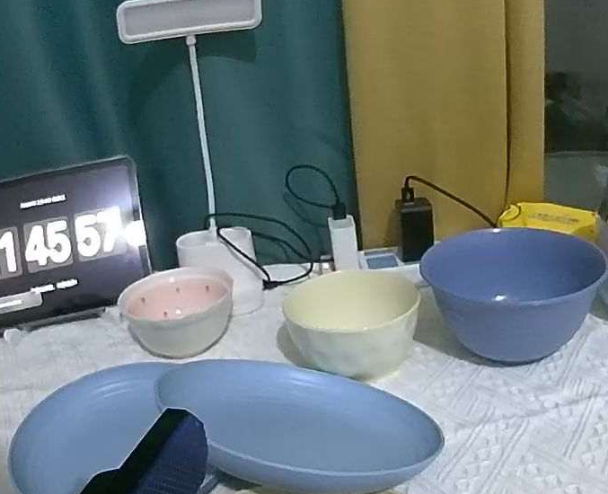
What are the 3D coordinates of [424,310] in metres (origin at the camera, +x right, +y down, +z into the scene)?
(0.125, 0.066, 0.566)

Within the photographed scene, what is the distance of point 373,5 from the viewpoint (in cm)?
55.9

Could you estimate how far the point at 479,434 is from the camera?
37.6 centimetres

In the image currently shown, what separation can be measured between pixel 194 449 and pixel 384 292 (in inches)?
16.39

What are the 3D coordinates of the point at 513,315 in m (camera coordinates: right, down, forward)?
(0.156, 0.052, 0.393)

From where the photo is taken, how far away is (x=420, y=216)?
0.604 metres

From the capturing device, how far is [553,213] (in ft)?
1.964

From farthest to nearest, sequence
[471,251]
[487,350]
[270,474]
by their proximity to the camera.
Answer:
[471,251] → [487,350] → [270,474]

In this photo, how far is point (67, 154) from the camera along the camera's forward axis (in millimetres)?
664

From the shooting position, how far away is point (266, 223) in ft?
2.271

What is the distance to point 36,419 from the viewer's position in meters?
0.415

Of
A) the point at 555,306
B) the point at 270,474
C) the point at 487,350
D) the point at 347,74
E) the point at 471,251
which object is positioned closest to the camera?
the point at 270,474

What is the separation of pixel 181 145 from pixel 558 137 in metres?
0.601

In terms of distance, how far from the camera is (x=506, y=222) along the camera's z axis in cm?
61.1

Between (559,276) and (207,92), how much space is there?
1.406 ft

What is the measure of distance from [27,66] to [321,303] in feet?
1.555

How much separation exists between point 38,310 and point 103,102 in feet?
0.880

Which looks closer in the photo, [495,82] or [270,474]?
[270,474]

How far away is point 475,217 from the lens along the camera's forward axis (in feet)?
2.161

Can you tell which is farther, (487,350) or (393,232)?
(393,232)

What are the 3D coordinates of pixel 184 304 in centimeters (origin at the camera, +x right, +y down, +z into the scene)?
(-13.3, 6.1, 59.9)

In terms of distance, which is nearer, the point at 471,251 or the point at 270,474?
the point at 270,474

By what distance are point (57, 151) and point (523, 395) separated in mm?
606
